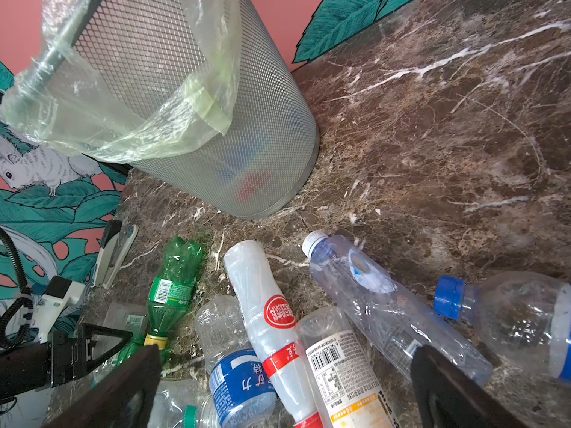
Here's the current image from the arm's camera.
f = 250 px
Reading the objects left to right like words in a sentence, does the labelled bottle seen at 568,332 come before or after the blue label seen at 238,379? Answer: After.
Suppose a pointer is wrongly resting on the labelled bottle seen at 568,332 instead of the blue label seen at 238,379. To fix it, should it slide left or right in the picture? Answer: Left.
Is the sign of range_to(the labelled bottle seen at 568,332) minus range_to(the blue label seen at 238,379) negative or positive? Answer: Negative.
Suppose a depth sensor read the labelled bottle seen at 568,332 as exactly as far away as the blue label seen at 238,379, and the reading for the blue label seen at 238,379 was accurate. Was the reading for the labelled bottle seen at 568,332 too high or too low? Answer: Too high.
